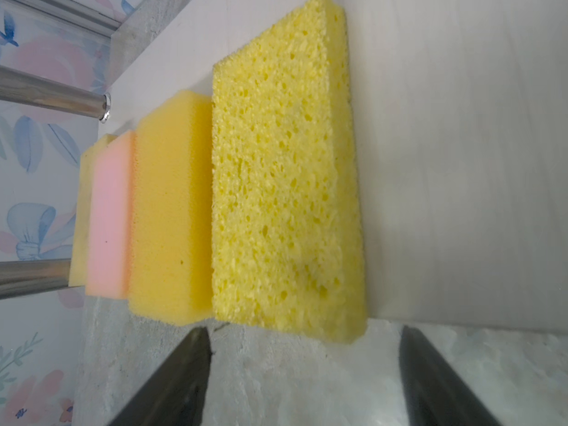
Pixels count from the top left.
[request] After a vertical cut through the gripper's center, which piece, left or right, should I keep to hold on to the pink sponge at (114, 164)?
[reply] left
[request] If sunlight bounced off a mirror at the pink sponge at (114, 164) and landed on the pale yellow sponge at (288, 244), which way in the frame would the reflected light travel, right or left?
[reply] right
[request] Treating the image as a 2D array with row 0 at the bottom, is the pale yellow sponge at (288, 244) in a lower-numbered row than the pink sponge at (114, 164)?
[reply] yes
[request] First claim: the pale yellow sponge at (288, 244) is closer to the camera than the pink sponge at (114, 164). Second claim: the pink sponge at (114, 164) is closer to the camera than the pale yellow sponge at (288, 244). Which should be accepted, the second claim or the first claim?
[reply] the first claim
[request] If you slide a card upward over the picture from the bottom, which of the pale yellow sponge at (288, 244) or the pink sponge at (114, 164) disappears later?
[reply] the pink sponge
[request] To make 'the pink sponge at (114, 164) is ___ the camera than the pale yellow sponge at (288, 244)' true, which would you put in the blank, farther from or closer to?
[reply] farther from
